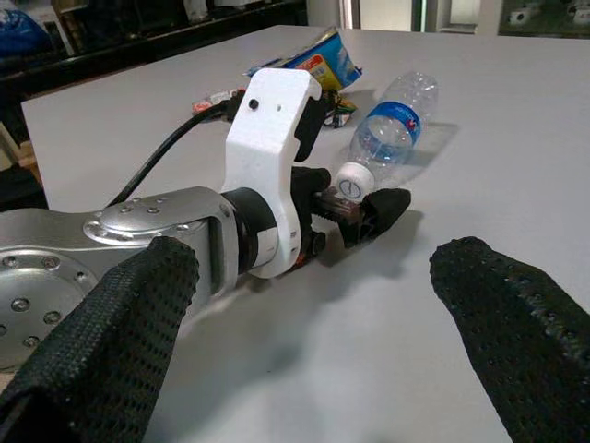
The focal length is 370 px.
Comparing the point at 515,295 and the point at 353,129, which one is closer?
the point at 515,295

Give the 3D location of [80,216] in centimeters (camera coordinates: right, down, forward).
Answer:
(-9.9, -0.1, 17.0)

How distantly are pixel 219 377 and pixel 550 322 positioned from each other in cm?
18.0

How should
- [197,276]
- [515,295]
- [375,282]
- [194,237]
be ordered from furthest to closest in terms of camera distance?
[375,282]
[194,237]
[197,276]
[515,295]

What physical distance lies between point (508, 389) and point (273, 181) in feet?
0.525

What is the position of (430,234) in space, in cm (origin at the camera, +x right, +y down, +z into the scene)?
(9.4, 1.1, 26.5)

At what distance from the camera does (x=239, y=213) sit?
0.206 metres

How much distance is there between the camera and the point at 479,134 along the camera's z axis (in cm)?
36.6

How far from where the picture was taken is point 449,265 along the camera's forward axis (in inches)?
3.71

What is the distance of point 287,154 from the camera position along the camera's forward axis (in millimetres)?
207

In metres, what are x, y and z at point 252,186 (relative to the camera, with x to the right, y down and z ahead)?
(-0.027, -0.019, 0.225)

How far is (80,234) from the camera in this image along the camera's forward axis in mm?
158

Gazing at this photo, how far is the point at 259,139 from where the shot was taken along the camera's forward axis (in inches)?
8.33

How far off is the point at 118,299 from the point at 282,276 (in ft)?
0.622

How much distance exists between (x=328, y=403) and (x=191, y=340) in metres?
0.092

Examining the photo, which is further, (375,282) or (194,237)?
(375,282)

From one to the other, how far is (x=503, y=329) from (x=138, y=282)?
7.3cm

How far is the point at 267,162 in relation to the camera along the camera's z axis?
21.0 cm

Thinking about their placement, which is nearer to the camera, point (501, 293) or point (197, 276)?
point (501, 293)

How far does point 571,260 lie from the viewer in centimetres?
22.5

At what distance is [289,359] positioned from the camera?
0.207 metres

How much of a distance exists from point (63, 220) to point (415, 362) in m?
0.182

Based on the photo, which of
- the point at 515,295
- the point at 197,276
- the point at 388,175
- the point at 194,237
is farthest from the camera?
the point at 388,175
